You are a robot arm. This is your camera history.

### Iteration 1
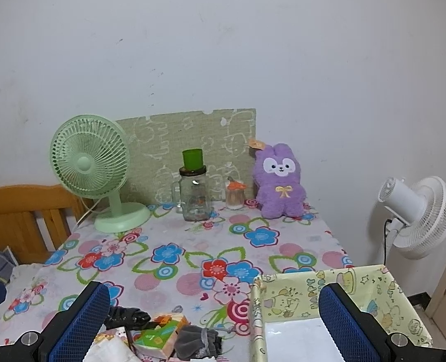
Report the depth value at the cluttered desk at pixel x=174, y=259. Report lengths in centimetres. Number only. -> 50.7
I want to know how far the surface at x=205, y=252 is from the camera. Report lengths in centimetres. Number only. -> 52.8

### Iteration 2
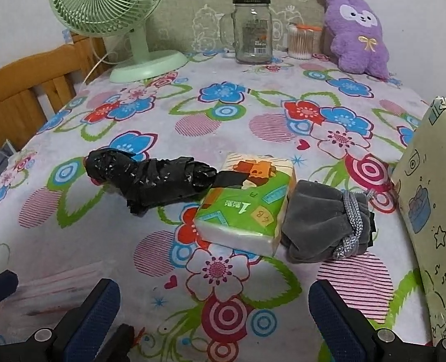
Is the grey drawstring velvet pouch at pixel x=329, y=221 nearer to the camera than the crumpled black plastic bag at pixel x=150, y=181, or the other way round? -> grey drawstring velvet pouch

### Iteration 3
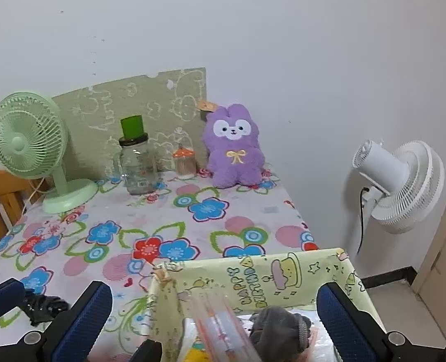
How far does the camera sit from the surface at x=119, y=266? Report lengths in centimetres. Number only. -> 37.0
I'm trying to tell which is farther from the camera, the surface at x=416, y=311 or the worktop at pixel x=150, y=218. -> surface at x=416, y=311
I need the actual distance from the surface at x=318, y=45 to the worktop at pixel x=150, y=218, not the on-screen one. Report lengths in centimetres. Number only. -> 63.6
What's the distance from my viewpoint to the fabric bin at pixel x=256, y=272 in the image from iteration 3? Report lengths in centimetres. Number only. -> 24.0
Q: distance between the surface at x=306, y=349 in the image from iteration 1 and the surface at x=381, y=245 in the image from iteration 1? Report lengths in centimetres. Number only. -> 81.4
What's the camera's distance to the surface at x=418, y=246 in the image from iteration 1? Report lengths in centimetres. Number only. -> 57.3
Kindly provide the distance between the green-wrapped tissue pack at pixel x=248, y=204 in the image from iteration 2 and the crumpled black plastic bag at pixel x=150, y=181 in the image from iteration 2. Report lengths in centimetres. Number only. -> 7.6
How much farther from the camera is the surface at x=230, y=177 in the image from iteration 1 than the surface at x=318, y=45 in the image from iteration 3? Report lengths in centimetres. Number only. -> 17.9
